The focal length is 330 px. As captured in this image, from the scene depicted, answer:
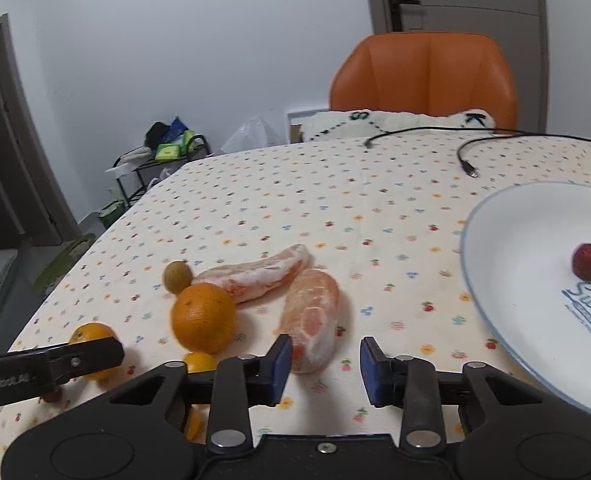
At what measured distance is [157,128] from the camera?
171.8cm

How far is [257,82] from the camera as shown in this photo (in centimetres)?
158.7

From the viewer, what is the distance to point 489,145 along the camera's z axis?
36.7 centimetres

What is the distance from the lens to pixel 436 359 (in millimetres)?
153

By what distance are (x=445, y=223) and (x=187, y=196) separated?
30.8 centimetres

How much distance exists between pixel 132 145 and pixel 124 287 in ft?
6.726

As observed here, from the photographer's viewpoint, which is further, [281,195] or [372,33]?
[372,33]

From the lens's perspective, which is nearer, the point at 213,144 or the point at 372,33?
the point at 372,33

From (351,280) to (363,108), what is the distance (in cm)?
68.4

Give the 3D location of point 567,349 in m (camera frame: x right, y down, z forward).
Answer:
(0.143, 0.056, 0.125)

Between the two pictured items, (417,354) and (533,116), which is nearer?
(417,354)

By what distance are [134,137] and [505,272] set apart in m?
2.230

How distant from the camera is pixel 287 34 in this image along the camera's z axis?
1.409m

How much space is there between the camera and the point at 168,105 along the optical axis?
1757 millimetres

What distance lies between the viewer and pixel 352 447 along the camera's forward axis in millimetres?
52

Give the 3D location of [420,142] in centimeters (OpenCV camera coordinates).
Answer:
(16.2, -13.1, 40.6)

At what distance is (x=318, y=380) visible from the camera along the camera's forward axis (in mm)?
160

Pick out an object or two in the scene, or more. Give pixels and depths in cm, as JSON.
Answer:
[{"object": "peeled segment", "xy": [312, 316], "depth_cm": 16.8}, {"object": "white plate", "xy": [540, 254], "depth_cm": 18.1}]
